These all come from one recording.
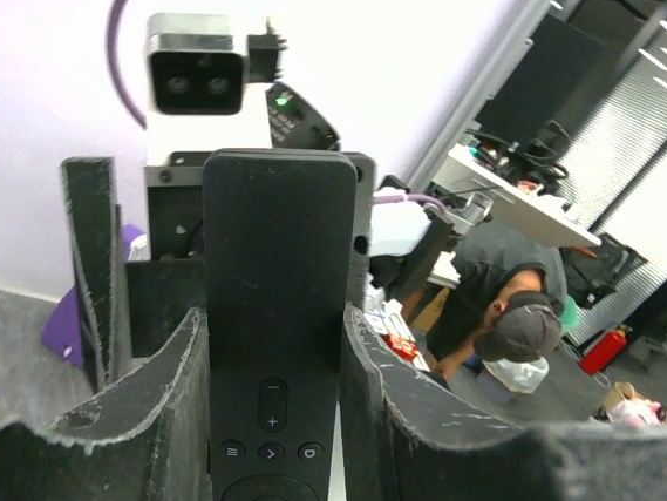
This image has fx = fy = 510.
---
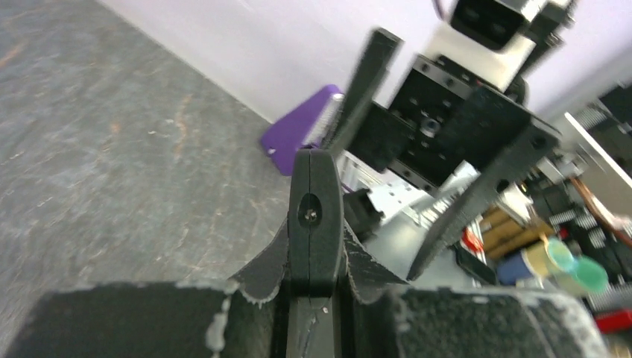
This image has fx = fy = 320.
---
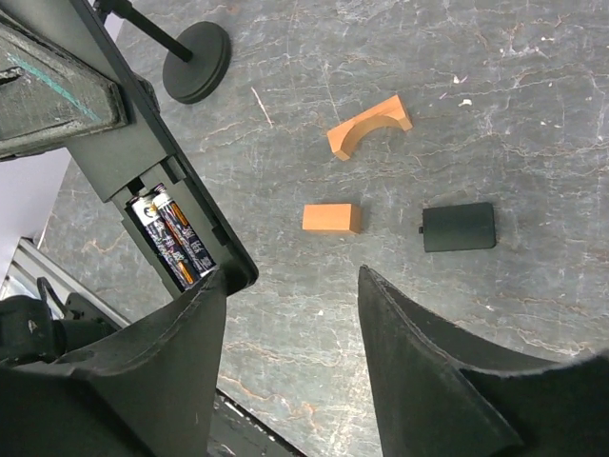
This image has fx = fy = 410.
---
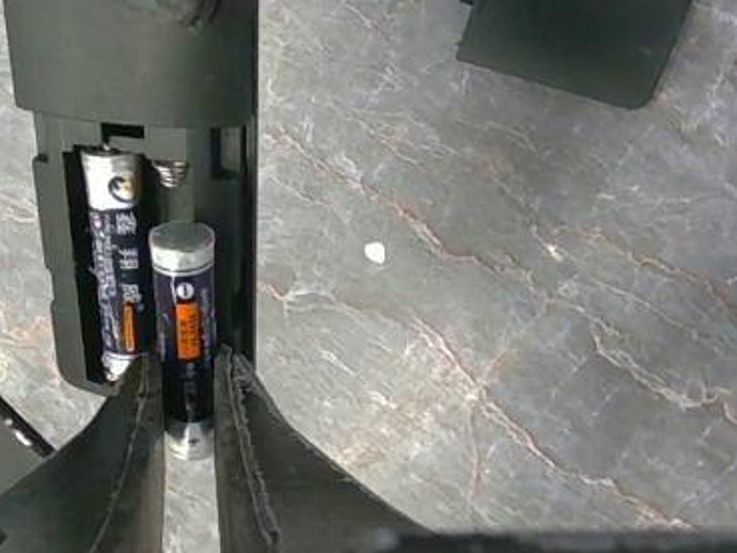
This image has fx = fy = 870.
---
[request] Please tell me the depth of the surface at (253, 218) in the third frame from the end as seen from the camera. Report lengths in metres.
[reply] 0.6 m
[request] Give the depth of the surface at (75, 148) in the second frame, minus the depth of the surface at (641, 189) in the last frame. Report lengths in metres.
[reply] 0.2 m
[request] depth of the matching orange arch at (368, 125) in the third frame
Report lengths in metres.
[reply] 0.4 m
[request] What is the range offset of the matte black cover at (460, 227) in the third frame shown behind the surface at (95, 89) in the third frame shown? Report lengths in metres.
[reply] 0.2 m
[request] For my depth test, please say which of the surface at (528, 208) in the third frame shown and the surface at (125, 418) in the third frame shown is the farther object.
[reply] the surface at (528, 208) in the third frame shown
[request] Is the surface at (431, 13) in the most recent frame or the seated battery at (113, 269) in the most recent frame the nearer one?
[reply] the seated battery at (113, 269) in the most recent frame
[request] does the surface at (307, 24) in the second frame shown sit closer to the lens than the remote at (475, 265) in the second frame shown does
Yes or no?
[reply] yes
